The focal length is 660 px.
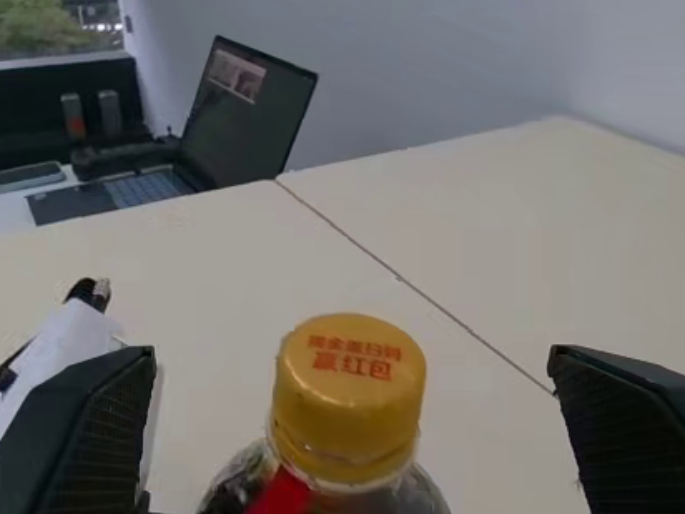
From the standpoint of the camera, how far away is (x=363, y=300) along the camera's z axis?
0.45m

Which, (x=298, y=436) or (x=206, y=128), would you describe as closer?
(x=298, y=436)

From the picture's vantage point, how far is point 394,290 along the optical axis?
458 millimetres

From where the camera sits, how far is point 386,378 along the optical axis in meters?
0.11

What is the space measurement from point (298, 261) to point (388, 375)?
391 mm

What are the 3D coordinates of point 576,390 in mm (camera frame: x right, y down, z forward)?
(34, 20, 98)

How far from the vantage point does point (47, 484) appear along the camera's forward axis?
0.06m

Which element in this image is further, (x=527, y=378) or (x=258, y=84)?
(x=258, y=84)

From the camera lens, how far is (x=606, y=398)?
0.295 feet

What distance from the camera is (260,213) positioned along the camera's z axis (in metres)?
0.57

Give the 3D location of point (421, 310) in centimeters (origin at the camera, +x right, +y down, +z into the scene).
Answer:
(5.2, 3.6, 43.5)

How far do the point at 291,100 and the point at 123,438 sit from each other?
0.81 metres

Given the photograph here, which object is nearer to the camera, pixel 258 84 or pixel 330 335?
pixel 330 335

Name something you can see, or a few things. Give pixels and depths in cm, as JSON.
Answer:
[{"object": "laptop", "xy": [245, 113], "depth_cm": 92.2}, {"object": "yellow cap", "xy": [348, 373], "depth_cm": 10.7}]

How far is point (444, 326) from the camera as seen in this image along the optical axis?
1.369 ft

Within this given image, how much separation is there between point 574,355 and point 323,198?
0.51 metres

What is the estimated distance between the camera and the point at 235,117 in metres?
0.94

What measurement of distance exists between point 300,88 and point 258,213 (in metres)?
0.33
